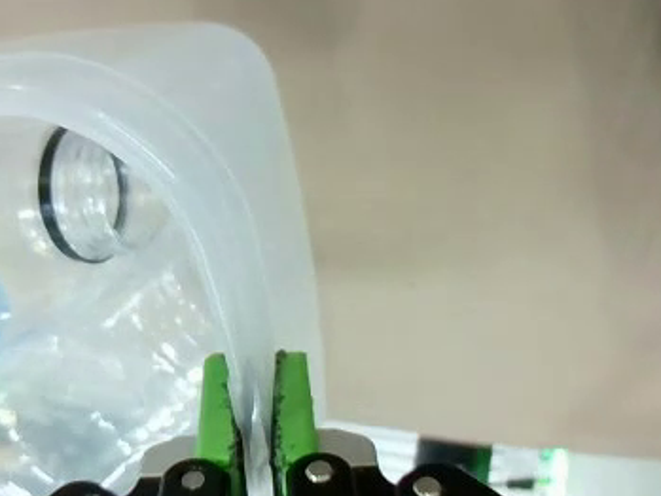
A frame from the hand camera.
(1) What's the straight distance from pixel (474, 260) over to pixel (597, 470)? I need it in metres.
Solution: 0.315 m
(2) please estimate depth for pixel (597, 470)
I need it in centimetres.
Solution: 56.2 cm
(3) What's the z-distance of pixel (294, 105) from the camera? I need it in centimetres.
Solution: 33.3 cm
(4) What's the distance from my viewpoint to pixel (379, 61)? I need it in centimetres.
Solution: 31.0 cm
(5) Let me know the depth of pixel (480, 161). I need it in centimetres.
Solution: 33.1 cm
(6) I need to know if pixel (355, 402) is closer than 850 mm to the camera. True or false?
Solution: true
